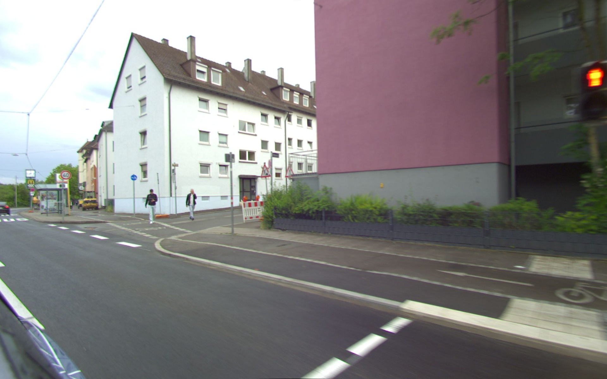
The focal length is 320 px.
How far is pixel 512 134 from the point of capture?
9695mm

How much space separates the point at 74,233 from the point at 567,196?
1832 centimetres

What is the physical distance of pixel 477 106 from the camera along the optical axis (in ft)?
28.8

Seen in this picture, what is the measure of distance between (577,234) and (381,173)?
206 inches

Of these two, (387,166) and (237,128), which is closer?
(387,166)

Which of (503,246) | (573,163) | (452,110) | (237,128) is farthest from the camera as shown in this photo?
(237,128)

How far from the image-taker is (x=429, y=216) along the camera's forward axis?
9050 millimetres

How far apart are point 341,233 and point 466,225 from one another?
3846 millimetres

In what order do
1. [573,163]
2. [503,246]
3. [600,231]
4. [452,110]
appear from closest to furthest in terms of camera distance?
[600,231], [503,246], [452,110], [573,163]

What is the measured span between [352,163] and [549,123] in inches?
250

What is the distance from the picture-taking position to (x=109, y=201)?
119 ft

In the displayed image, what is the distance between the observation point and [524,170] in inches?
419

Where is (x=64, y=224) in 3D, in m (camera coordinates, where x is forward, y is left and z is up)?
(18.43, 13.68, -2.07)

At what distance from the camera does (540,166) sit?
33.9ft

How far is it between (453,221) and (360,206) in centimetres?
275

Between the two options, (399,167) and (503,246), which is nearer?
(503,246)

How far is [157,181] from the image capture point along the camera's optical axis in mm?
24230

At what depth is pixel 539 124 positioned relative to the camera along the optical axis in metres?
10.3

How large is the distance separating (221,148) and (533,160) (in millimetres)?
22724

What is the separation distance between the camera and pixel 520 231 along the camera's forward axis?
24.2 feet

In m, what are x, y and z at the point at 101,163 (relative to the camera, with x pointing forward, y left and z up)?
(42.42, 26.48, 3.30)

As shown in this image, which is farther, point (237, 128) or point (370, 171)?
point (237, 128)

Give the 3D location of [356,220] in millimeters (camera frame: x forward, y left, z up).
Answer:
(10276, -1865, -1016)
